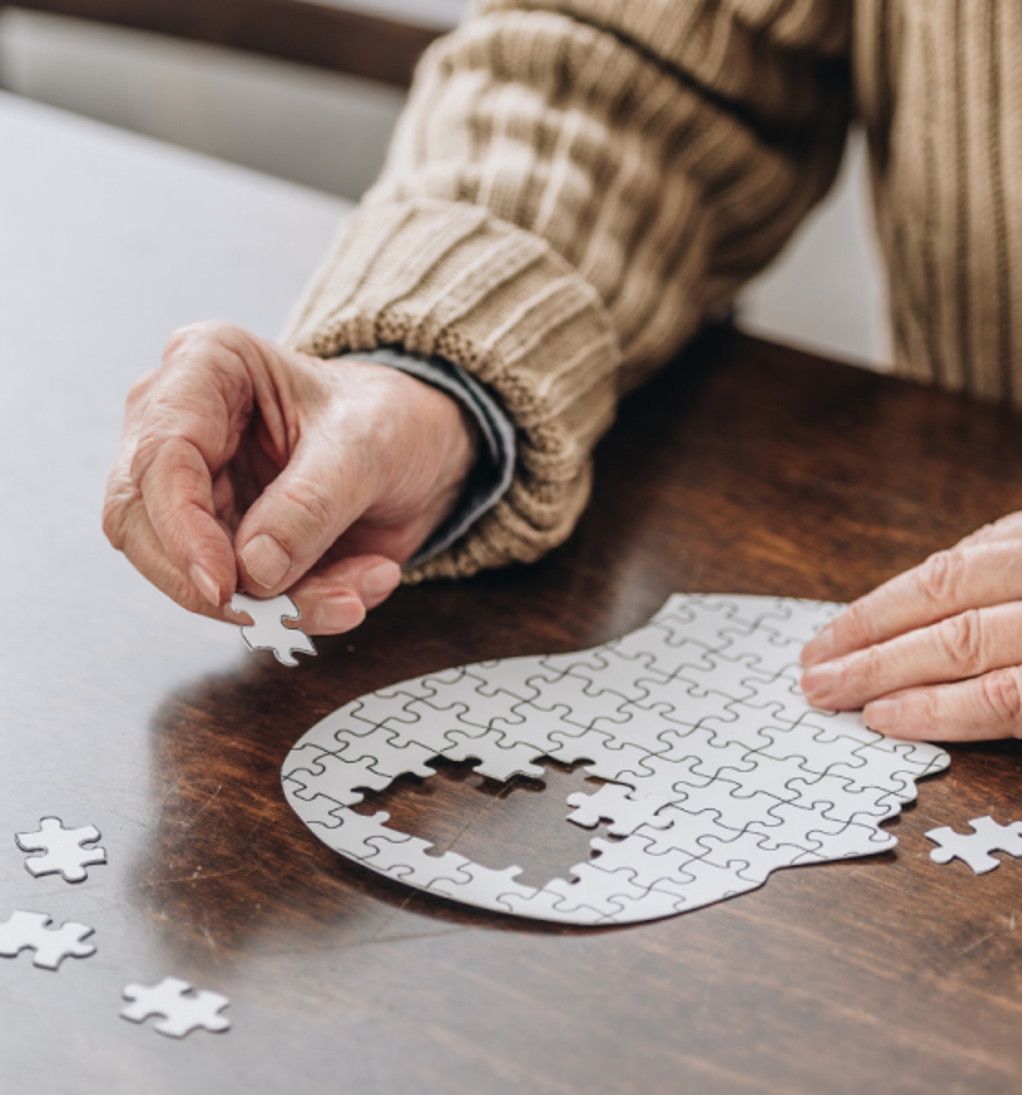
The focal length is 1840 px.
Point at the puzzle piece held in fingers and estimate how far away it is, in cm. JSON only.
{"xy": [272, 626], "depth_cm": 52.8}
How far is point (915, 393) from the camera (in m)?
0.745
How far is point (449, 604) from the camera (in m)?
0.598
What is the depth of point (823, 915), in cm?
47.3
